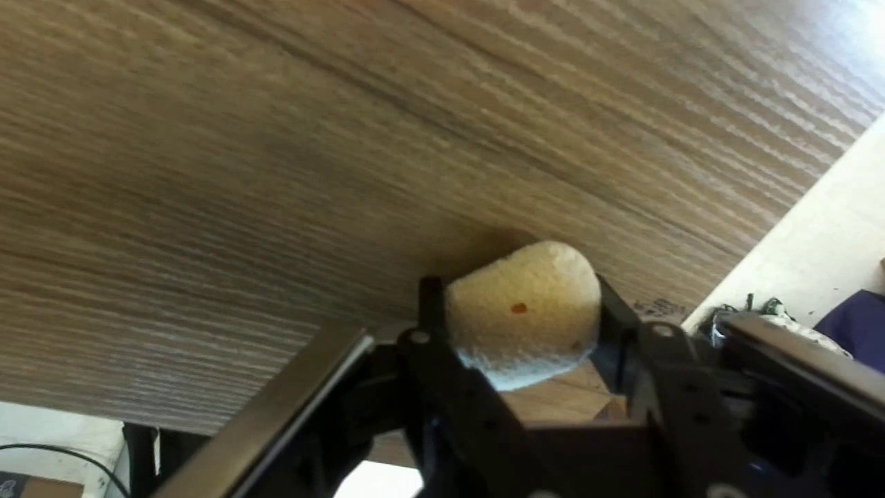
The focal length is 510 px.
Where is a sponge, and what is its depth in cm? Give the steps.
Location: (523, 306)
Endpoints: (499, 259), (555, 374)
Span in pixels = sqrt((555 - 499)**2 + (374 - 259)**2) = 128 px
Actual span ~ 3.7 cm
Depth = focal length * actual span / span in pixels = 510 * 3.7 / 128 = 14.7 cm
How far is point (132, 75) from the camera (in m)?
0.120
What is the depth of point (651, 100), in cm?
14.2
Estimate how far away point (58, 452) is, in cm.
111.8
